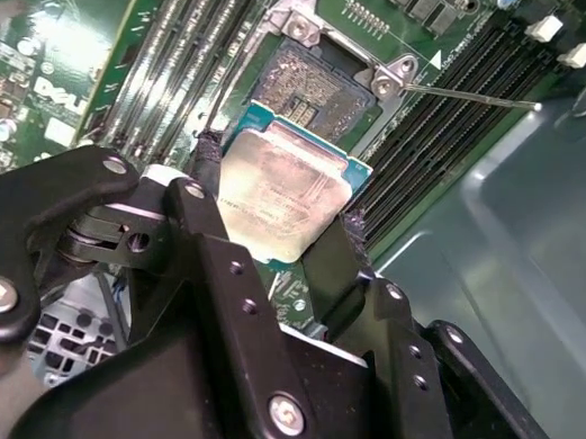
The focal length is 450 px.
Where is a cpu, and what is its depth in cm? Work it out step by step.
Location: (289, 188)
Opposite edges: (221, 157), (329, 222)
Size in the image = sqrt((329 - 221)^2 + (222 - 157)^2) = 126 px
Physical size: about 4.2 cm
Distance from the camera = focal length * physical size / size in the image = 450 * 4.2 / 126 = 15.0 cm
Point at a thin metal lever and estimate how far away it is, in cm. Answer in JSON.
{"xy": [474, 96], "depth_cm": 20.0}
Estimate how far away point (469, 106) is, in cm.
20.6
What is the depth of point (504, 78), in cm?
19.7
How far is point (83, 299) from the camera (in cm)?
31.0
